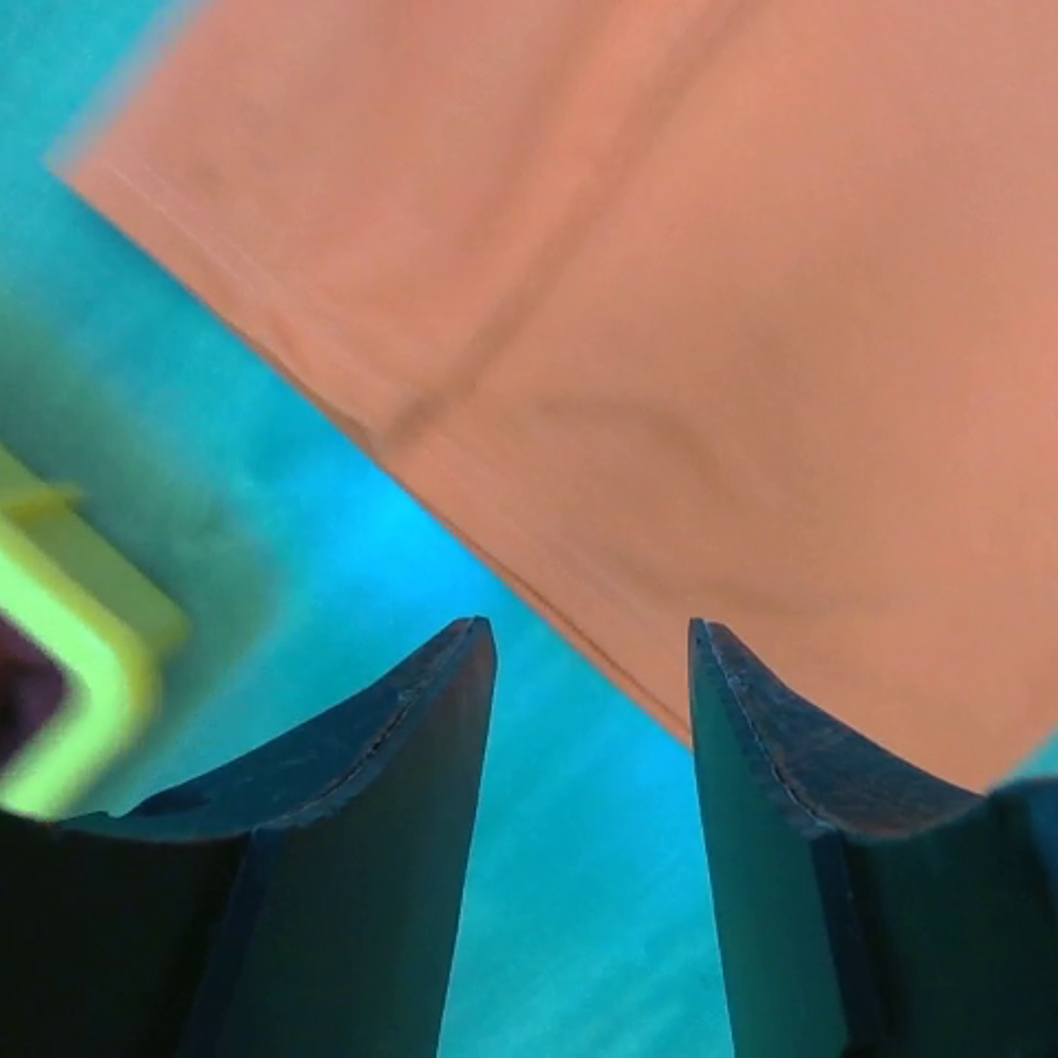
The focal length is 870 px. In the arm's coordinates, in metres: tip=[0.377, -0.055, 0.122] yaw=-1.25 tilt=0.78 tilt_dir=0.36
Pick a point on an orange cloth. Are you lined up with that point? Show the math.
Orange cloth: pixel (873, 336)
Where the gripper would land, going straight down: (616, 555)
Error right in the picture ≈ 0.074 m
Error up in the picture ≈ 0.063 m
Picture right, in the arm's axes = (cos(yaw), sin(yaw)) = (cos(-1.25), sin(-1.25)) = (0.315, -0.949)
Picture up, in the arm's axes = (-sin(yaw), cos(yaw)) = (0.949, 0.315)
Move = error right × picture right + error up × picture up = 0.074 × (0.315, -0.949) + 0.063 × (0.949, 0.315) = (0.083, -0.050) m
Target = tip + move = (0.377, -0.055) + (0.083, -0.050) = (0.460, -0.105) m
Distance to move = √(0.083² + (-0.050)²) = 0.097 m
Lined up (within 0.02 m)? 0.097 ≥ 0.02, so no
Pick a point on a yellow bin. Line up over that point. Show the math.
Yellow bin: pixel (7, 530)
Where the gripper would land, going straight down: (616, 555)
Error right in the picture ≈ -0.137 m
Error up in the picture ≈ 0.014 m
Picture right, in the arm's axes = (cos(yaw), sin(yaw)) = (cos(-1.25), sin(-1.25)) = (0.315, -0.949)
Picture up, in the arm's axes = (-sin(yaw), cos(yaw)) = (0.949, 0.315)
Move = error right × picture right + error up × picture up = -0.137 × (0.315, -0.949) + 0.014 × (0.949, 0.315) = (-0.030, 0.134) m
Target = tip + move = (0.377, -0.055) + (-0.030, 0.134) = (0.347, 0.079) m
Distance to move = √((-0.030)² + 0.134²) = 0.137 m
Lined up before moving (within 0.02 m)? 0.137 ≥ 0.02, so no
